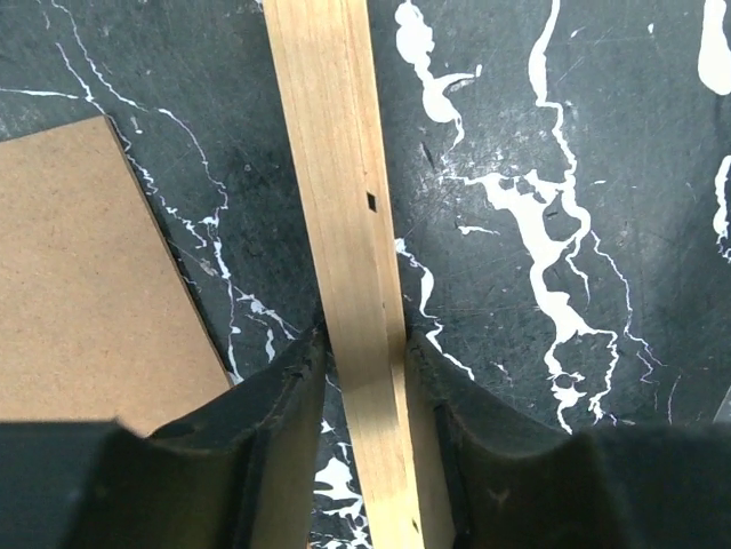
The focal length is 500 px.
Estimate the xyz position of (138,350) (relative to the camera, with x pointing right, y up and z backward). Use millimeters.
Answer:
(-67, -23, -146)

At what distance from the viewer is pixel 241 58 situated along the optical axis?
4.49 inches

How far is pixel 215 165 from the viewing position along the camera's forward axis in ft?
0.408

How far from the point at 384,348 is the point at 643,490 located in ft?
0.341

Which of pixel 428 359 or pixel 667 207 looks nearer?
pixel 428 359

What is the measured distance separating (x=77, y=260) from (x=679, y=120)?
0.163 metres

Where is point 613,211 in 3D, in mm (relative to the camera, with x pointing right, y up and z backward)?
(70, 18, -137)

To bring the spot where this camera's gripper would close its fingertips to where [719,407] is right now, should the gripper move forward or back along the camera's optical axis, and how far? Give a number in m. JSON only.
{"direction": "forward", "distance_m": 0.025}

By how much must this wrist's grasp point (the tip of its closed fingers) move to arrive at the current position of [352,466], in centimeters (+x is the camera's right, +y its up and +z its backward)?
(-0.4, -4.9, -2.6)

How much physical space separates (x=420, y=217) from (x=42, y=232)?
9.9cm

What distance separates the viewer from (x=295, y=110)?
10.7 cm

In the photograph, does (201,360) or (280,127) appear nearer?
(280,127)

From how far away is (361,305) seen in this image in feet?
0.419

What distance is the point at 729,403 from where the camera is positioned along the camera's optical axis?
173 millimetres

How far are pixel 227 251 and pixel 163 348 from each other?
37 millimetres

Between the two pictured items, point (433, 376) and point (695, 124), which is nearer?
point (433, 376)

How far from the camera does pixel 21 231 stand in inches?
5.02

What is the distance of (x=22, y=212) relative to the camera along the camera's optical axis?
0.411 ft

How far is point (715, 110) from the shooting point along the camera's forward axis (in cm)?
12.6

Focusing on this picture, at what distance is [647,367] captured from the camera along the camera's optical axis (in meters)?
0.163

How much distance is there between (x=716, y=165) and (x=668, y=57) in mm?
34

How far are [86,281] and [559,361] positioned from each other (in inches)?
5.68

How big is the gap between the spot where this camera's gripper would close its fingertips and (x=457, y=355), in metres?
0.031

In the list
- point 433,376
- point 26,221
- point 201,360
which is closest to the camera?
point 433,376

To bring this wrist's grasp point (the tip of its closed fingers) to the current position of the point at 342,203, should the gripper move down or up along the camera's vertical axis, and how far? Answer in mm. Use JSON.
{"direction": "up", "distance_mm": 36}

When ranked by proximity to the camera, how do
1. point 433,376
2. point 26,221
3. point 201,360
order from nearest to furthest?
point 433,376 → point 26,221 → point 201,360

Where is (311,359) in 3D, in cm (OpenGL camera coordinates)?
(-1.3, -2.0, -11.6)
